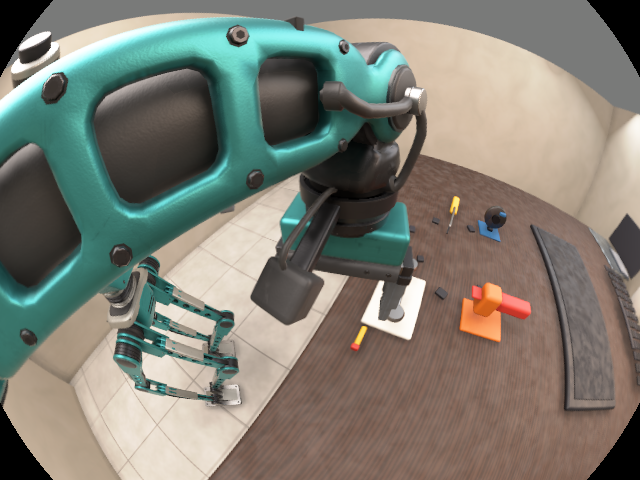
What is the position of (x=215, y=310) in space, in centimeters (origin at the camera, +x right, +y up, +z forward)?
(-41.0, -27.7, 75.1)

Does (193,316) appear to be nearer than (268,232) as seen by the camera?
Yes

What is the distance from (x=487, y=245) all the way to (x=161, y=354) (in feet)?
3.739

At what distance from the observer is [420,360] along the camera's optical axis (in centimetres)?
37.1

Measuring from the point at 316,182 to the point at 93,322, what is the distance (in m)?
1.929

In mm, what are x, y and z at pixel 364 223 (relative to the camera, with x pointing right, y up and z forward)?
(28, 10, 134)

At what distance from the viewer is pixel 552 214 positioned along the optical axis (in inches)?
31.83

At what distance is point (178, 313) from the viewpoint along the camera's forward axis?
1225 mm

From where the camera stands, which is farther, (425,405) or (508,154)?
(508,154)

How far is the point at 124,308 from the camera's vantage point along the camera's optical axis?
39.1 cm

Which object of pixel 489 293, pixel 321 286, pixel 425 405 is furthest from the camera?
pixel 489 293

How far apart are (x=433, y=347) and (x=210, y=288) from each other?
1.458 m

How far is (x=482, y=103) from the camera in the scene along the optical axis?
4.361ft

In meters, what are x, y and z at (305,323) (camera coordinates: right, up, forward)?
(-0.086, -0.496, 1.219)

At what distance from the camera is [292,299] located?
0.282 feet

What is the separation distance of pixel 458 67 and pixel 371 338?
2288mm

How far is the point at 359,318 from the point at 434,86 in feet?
7.134

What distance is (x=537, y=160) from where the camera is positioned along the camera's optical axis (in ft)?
4.170

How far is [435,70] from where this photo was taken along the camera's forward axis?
1378 millimetres

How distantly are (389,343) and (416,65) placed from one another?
7.459 ft

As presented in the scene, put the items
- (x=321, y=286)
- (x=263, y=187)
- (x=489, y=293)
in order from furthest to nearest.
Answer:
(x=489, y=293)
(x=321, y=286)
(x=263, y=187)

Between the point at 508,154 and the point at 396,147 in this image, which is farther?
the point at 508,154

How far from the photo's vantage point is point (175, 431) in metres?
0.639
